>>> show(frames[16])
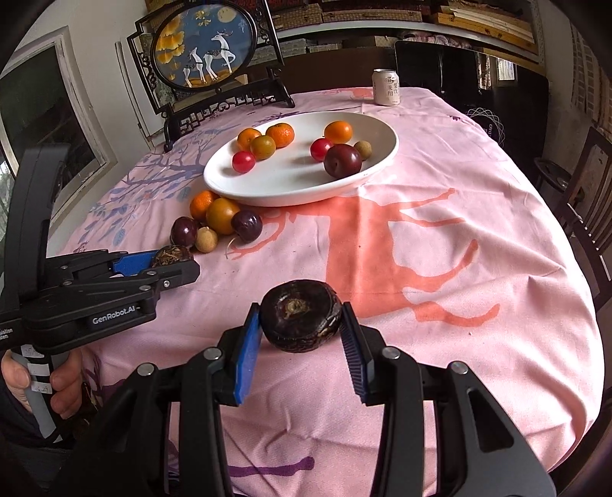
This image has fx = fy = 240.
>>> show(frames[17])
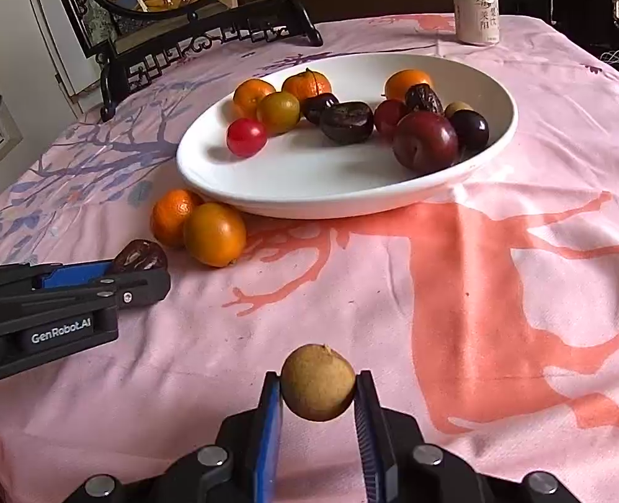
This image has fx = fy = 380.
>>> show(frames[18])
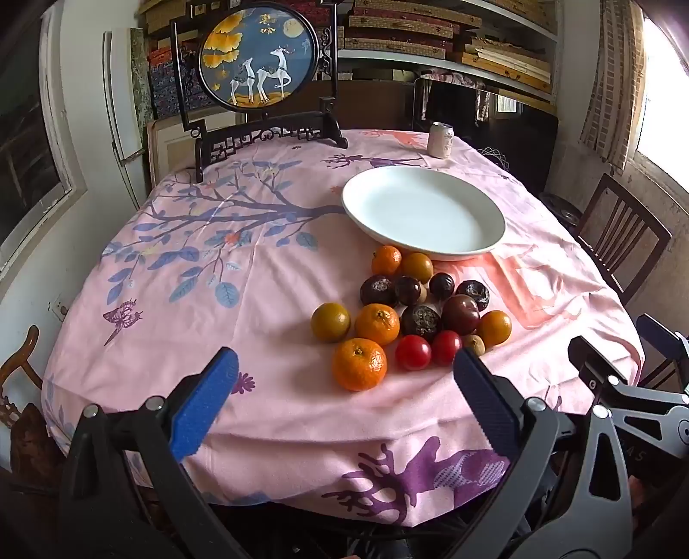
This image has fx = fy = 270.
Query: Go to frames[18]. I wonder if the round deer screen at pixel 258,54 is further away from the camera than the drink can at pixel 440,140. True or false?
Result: False.
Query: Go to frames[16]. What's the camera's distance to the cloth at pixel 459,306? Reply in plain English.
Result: 5 inches, roughly.
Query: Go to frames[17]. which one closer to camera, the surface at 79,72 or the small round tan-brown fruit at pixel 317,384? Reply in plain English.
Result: Should be the small round tan-brown fruit at pixel 317,384.
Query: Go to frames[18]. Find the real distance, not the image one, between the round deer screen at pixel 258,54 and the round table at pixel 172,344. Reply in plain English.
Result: Close to 25 inches.
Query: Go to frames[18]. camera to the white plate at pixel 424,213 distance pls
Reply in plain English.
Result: It's about 16 inches away.
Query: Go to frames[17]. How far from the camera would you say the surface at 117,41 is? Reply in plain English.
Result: Maybe 52 inches.
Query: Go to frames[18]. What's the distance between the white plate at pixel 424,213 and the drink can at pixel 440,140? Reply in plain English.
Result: About 13 inches apart.
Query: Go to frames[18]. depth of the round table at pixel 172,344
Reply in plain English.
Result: Maybe 9 inches.
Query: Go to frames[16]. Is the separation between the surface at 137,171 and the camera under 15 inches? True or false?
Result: False.
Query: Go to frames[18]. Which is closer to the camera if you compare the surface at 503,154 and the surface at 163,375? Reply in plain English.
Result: The surface at 163,375.
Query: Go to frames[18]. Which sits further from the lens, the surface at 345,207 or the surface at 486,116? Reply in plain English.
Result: The surface at 486,116 is the more distant one.
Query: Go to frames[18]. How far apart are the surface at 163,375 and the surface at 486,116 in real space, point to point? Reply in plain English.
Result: Best guess: 63 inches.
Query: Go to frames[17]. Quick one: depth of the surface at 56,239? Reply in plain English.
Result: I'd say 12 inches.
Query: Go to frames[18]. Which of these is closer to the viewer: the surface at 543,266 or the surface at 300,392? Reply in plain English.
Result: The surface at 300,392 is closer.
